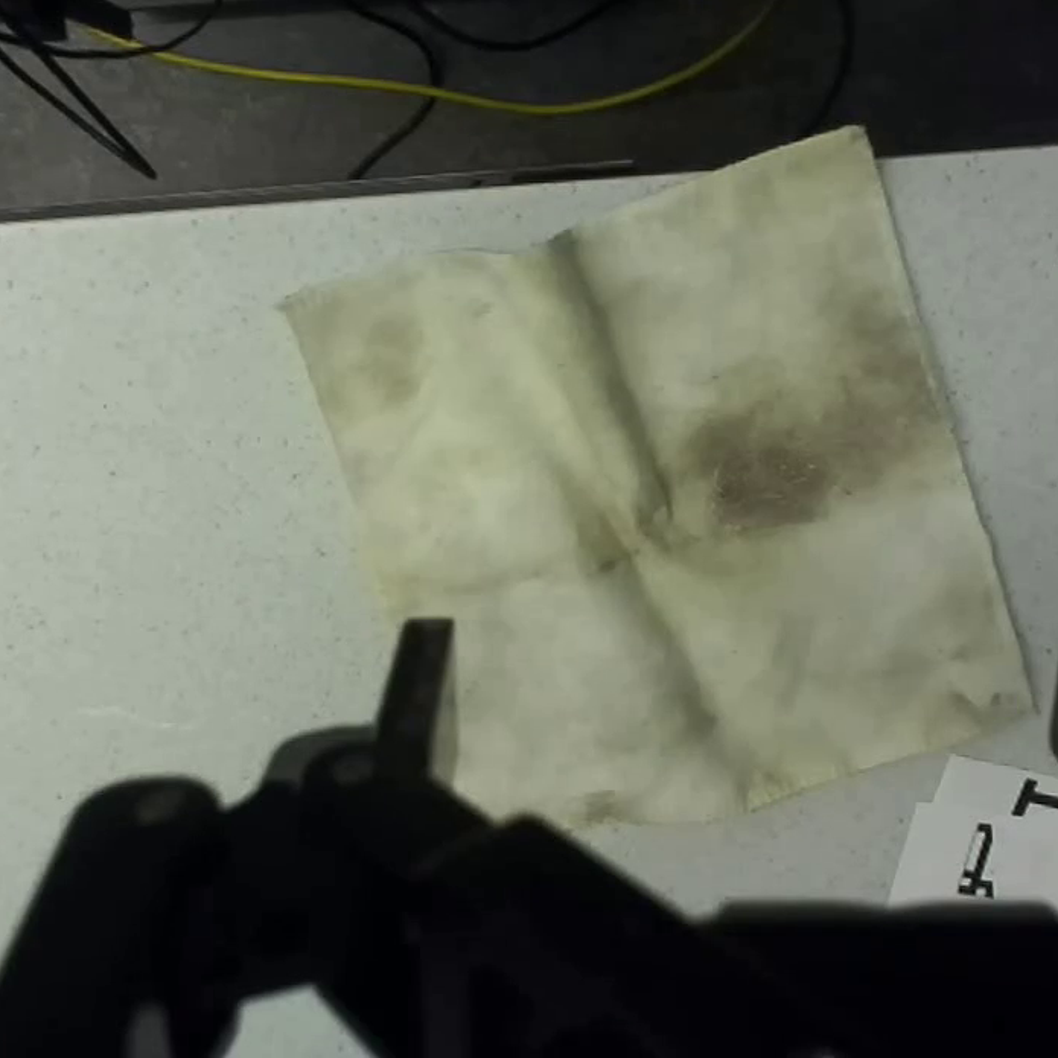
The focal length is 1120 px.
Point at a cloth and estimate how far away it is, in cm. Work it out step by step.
Position in the image: (634, 408)
Opposite edges: (576, 229), (750, 806)
Apparent size = sqrt((750 - 576)^2 + (806 - 229)^2) = 603 px
Real size ≈ 28.8 cm
Depth = focal length * real size / apparent size = 1120 * 28.8 / 603 = 53.5 cm
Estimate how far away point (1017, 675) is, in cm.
53.2
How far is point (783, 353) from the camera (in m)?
0.49
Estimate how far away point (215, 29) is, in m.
1.26
